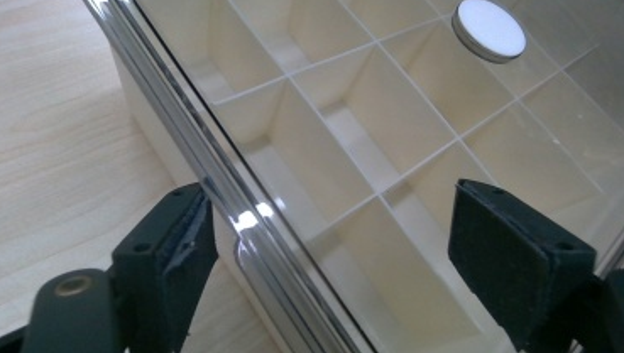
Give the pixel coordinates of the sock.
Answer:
I can't see the sock here.
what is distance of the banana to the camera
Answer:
No banana in view, so I can't say.
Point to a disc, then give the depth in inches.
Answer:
<489, 29>, 6.6 inches
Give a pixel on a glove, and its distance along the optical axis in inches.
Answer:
I can't tell, because I don't see any glove.
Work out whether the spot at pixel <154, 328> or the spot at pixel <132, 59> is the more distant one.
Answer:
Farther: the spot at pixel <132, 59>
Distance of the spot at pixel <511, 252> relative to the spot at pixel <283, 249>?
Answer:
That's roughly 1.9 inches.
